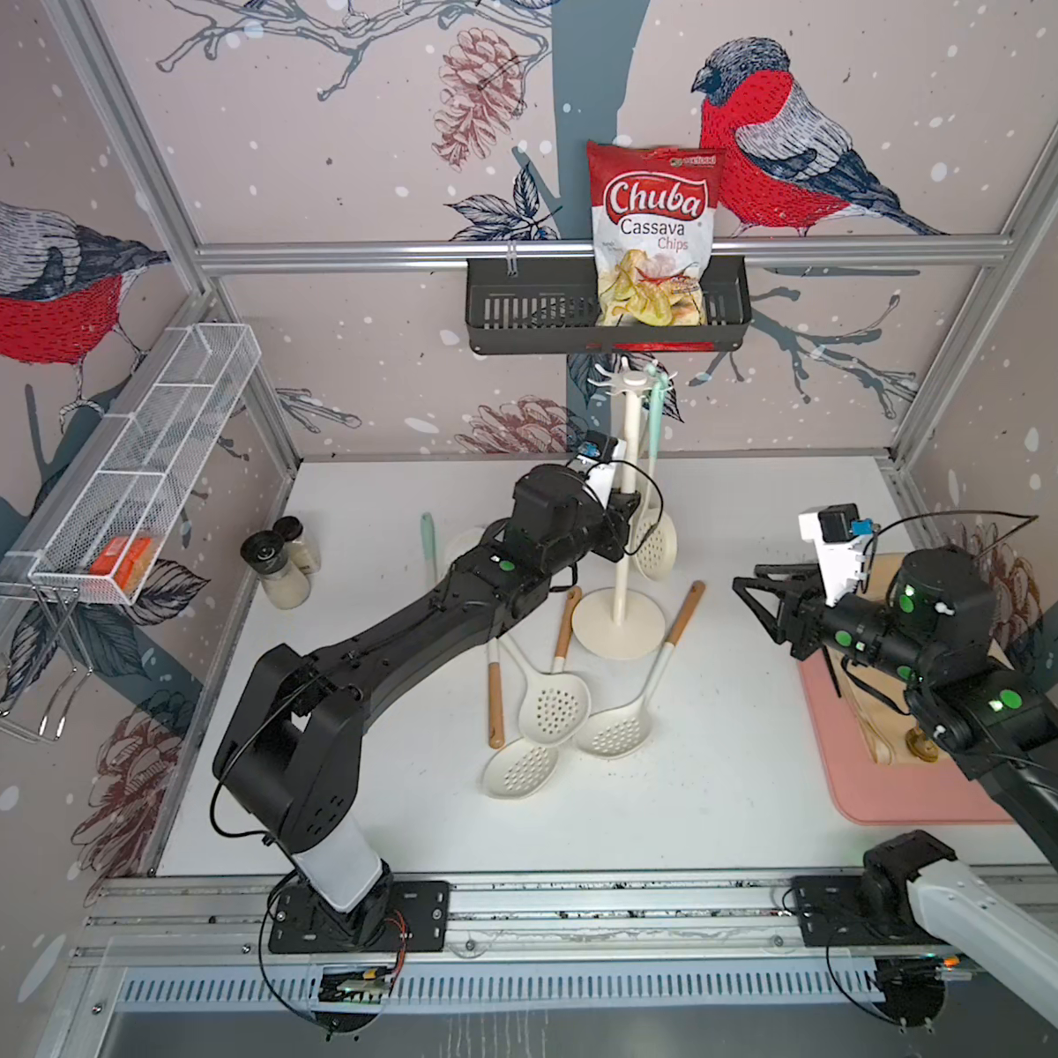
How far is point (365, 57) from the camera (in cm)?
79.0
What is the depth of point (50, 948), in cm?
70.1
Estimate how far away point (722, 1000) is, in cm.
70.2
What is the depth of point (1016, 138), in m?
0.854
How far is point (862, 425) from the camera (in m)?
1.248
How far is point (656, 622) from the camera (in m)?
0.969
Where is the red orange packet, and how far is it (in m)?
(127, 560), 0.665 m
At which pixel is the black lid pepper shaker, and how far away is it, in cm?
(264, 551), 95.7 cm
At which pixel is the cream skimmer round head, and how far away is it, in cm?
(525, 766), 84.8 cm
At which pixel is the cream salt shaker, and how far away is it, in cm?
(304, 559), 102.7 cm
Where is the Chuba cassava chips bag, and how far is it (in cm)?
(655, 209), 83.0 cm
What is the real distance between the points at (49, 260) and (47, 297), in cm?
4.4
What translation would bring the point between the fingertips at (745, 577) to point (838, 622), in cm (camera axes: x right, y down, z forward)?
6.0, 3.2, -9.5
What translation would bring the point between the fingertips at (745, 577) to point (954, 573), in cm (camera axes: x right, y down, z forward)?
12.1, -2.1, -17.5
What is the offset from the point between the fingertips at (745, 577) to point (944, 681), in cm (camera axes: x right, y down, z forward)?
12.0, 7.0, -16.3
